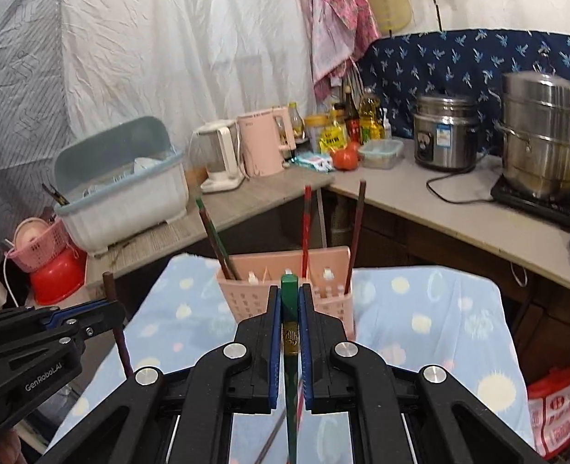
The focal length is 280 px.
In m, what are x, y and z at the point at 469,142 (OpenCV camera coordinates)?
(0.617, -0.295, 0.778)

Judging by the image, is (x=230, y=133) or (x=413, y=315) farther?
(x=230, y=133)

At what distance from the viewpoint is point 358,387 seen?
62 millimetres

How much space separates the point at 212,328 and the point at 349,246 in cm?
78.3

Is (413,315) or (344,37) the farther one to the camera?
(344,37)

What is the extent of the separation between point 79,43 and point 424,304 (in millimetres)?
1200

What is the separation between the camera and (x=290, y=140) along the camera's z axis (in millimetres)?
965

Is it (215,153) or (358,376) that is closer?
(358,376)

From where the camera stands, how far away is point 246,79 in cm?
103.4

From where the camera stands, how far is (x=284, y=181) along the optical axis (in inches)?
36.61

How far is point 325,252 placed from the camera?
0.40m

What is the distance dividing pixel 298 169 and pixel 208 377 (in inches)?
39.19

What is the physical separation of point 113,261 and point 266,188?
51.2 cm

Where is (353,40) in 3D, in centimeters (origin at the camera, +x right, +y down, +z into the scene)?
(31.7, -89.3, 108.5)

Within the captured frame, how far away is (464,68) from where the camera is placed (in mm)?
813

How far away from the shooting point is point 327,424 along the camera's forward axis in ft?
1.01

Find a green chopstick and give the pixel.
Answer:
(290, 399)

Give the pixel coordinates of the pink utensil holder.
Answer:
(326, 298)

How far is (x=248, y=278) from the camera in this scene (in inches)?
17.65
